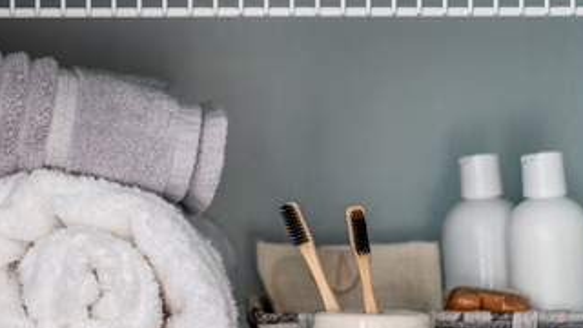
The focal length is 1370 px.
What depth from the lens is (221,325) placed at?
1014mm

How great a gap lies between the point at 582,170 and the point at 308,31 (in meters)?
0.29

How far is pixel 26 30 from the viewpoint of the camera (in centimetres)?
127

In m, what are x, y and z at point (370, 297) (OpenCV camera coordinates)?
(0.06, 0.10, 1.02)

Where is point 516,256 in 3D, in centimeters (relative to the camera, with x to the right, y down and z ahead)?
(19, 8, 117)

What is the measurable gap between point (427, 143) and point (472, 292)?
0.74ft

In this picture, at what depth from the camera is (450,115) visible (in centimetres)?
133

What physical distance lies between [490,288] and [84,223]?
0.37 meters

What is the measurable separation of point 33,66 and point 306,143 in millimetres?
356

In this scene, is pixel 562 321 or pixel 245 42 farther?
pixel 245 42

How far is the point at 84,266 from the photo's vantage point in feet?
3.27

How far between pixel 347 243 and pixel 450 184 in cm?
12

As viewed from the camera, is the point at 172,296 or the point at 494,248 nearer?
the point at 172,296

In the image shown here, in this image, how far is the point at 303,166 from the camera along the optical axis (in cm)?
131

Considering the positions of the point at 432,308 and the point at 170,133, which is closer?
the point at 170,133

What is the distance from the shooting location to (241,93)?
130cm

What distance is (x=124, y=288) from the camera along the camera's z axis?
997mm

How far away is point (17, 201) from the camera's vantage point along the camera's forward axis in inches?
39.6

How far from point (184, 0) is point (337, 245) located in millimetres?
268

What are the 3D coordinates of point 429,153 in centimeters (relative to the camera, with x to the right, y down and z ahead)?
(13, -1, 133)

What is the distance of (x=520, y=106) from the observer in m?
1.34
